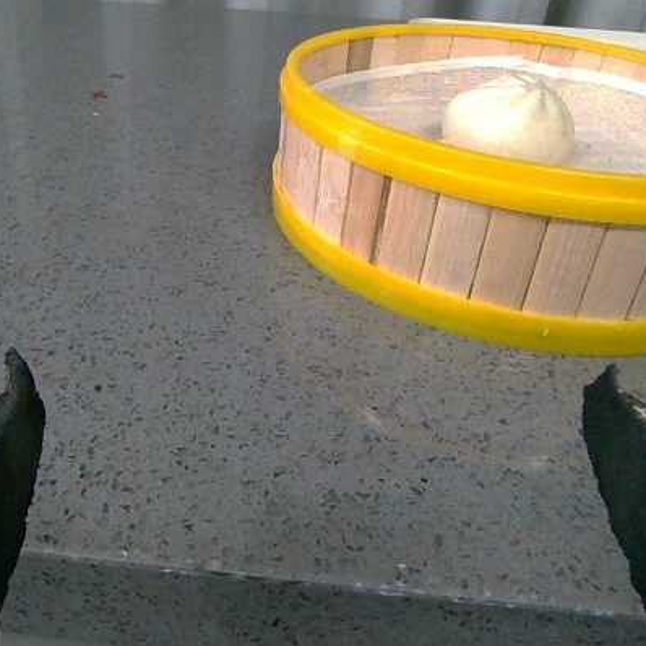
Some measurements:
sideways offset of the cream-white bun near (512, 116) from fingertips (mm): 106 to the right
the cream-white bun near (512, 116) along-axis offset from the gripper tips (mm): 198
